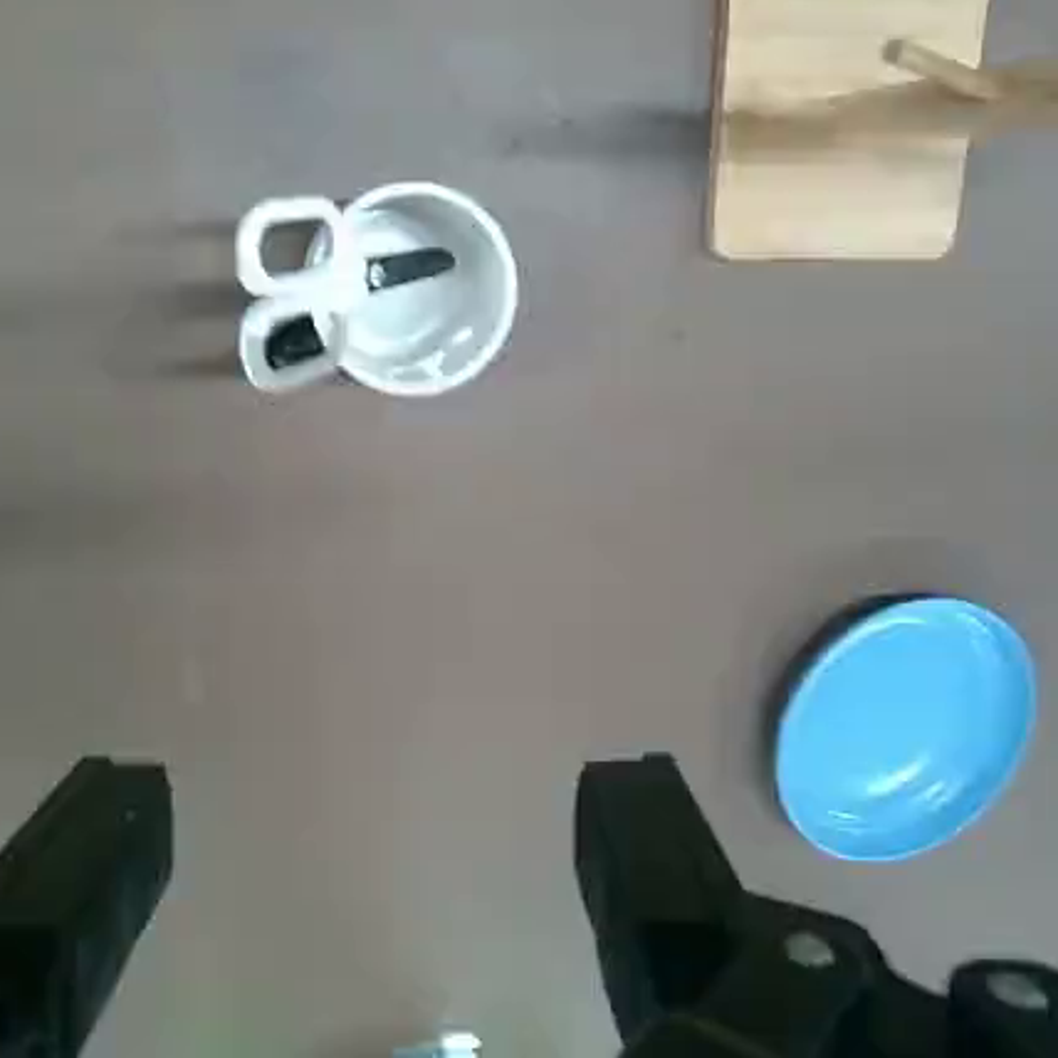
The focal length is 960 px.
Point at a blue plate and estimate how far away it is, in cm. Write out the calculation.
Pixel: (908, 718)
Opposite edges: (841, 857), (967, 605)
Size in pixels = sqrt((967 - 841)^2 + (857 - 605)^2) = 282 px
Real size: about 19.5 cm
Depth = focal length * real size / size in pixels = 960 * 19.5 / 282 = 66.4 cm
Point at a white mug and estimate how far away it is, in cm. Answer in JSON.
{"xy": [423, 334], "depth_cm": 51.4}
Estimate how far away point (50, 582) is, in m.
0.520
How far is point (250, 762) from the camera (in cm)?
57.3
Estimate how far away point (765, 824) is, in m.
0.669
